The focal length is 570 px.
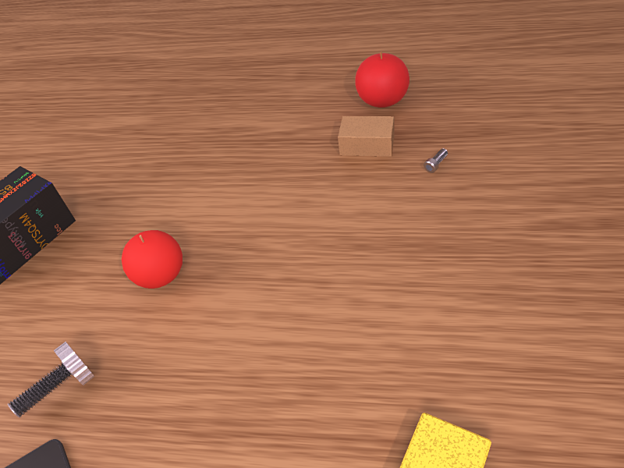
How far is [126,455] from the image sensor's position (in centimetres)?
55.7

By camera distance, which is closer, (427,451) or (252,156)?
(427,451)

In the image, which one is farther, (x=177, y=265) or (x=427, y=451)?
(x=177, y=265)

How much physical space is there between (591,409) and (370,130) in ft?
1.424

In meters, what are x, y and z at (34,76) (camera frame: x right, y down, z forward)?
(-0.513, -0.291, 1.060)

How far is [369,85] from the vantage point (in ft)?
2.705

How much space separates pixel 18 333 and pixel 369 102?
1.833 ft

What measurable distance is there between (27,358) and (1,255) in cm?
14.6

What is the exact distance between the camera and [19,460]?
1.833 feet

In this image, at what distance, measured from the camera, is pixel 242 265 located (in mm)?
699

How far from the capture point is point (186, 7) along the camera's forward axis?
1170 mm

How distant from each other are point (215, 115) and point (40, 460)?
55.3 centimetres

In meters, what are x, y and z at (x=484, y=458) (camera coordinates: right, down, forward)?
(0.146, 0.190, 0.485)

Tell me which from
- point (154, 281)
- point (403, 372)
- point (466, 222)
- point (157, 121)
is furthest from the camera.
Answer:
point (157, 121)

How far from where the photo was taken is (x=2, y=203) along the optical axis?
2.355 feet

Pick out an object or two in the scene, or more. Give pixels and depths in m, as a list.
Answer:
- bolt (52,381): 0.591 m
- box (366,136): 0.778 m

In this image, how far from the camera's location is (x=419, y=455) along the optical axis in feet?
1.615

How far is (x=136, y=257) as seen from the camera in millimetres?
648
